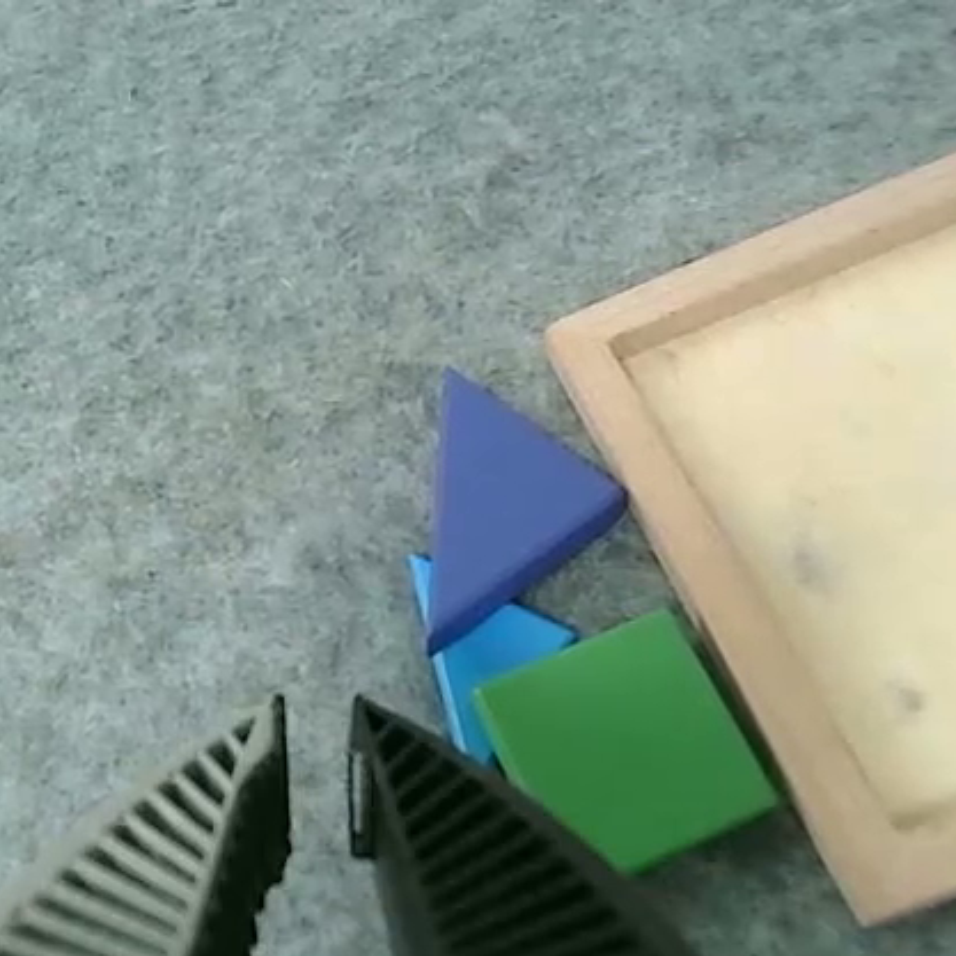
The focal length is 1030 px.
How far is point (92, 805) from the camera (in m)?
0.19
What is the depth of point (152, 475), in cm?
22.6
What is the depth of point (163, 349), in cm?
24.4
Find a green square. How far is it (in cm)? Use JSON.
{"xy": [627, 734], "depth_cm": 16.2}
